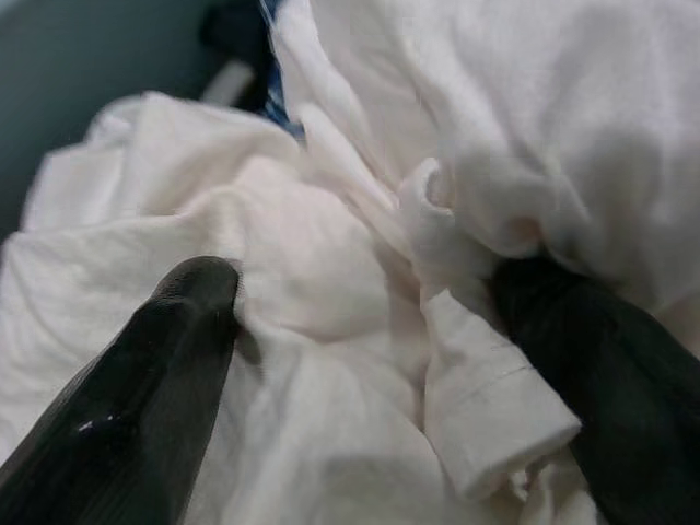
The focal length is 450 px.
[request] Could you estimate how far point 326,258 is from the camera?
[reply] 9.9 centimeters
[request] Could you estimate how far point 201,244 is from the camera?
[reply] 10.5 centimeters
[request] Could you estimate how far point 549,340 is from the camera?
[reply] 7.5 centimeters
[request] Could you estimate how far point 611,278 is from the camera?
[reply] 7.6 centimeters
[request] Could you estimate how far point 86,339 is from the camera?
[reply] 10.0 centimeters
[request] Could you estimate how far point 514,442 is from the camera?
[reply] 6.6 centimeters
